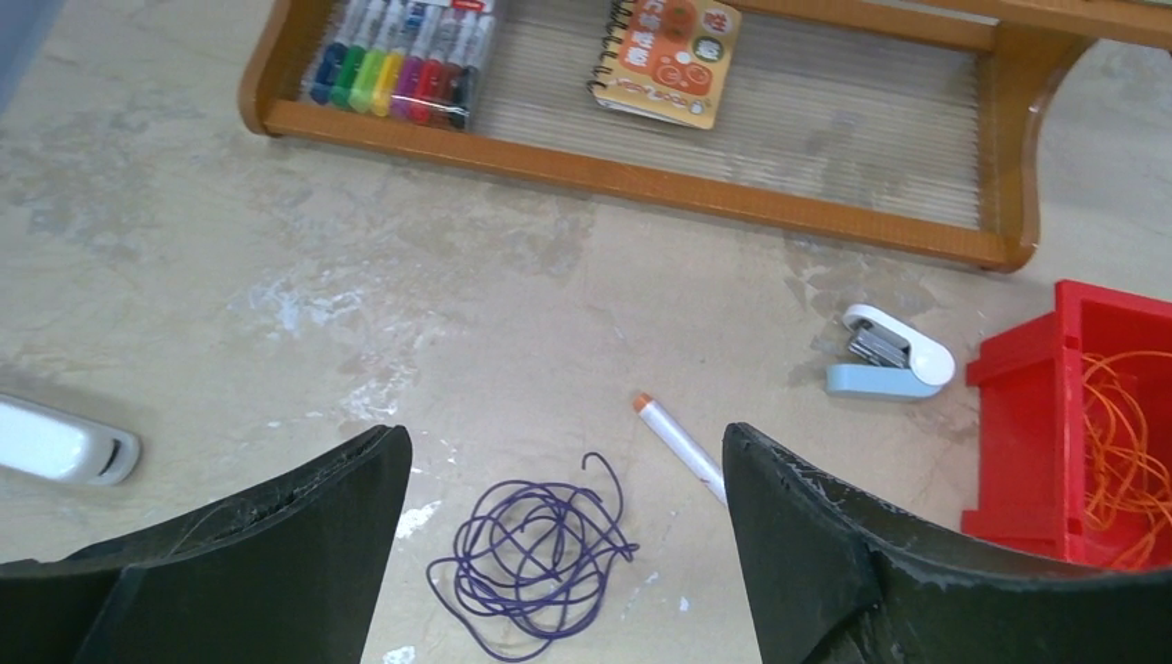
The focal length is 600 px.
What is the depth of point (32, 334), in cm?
34.5
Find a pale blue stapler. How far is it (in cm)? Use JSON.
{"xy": [910, 370], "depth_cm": 34.0}
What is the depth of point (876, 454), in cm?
35.0
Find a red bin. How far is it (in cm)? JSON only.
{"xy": [1104, 321], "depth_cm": 30.7}
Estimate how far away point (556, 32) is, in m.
0.420
